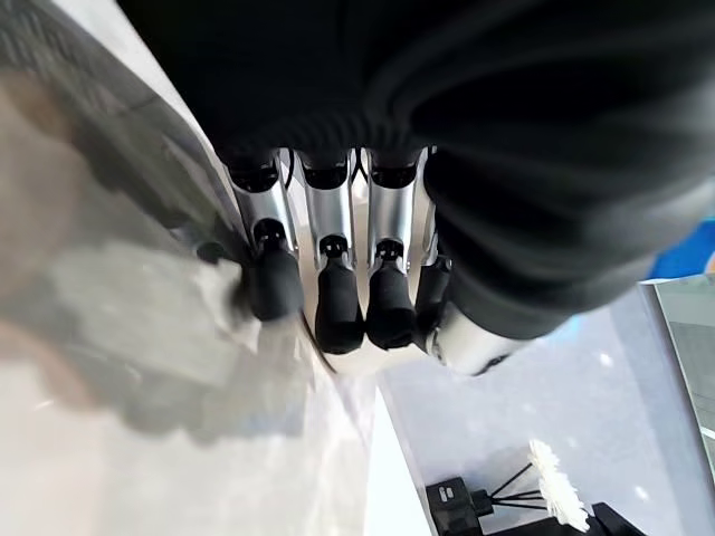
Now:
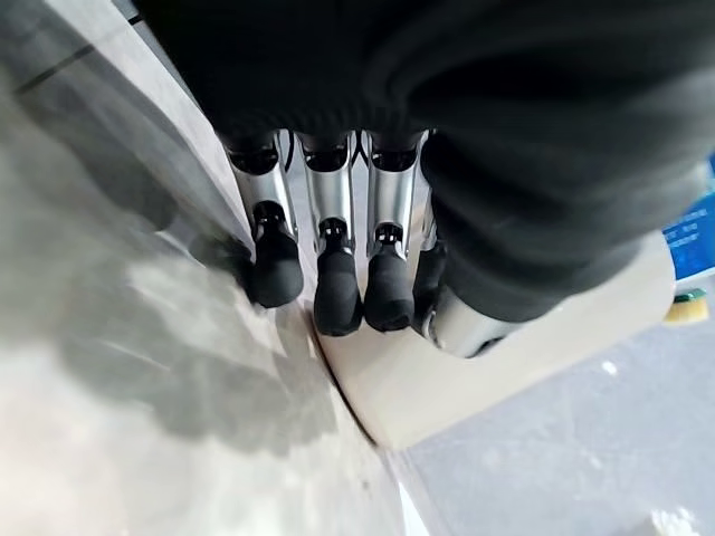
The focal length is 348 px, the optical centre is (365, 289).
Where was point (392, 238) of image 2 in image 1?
[393, 254]
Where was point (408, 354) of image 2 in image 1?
hidden
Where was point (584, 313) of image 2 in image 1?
hidden
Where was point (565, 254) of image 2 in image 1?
on the gripper
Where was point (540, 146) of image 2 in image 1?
on the gripper
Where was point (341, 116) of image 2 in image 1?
on the gripper
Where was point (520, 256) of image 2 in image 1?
on the gripper
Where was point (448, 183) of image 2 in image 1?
on the gripper
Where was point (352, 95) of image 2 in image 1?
on the gripper
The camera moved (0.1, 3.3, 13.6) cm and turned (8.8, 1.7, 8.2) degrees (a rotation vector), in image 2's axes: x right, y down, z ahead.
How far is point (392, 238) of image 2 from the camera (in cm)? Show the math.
Same point in image 1: (393, 254)
Lens distortion: small
With the camera's turn undone = (393, 254) rotated by (-8.8, -1.7, -8.2) degrees = (381, 305)
Shift in y = 305 - 238 = 67 px
Pixels from centre = 305 - 289 = 16 px
Depth = (focal length * move down - pixels from centre * move ahead) / shift = (348 * 3.3 - 16 * 13.6) / 67 = (1148.4 - 217.6) / 67 = 930.8 / 67 = 13.9 cm
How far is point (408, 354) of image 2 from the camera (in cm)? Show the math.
Same point in image 1: hidden, so can't triangulate
Depth by eye ~ 17.7 cm
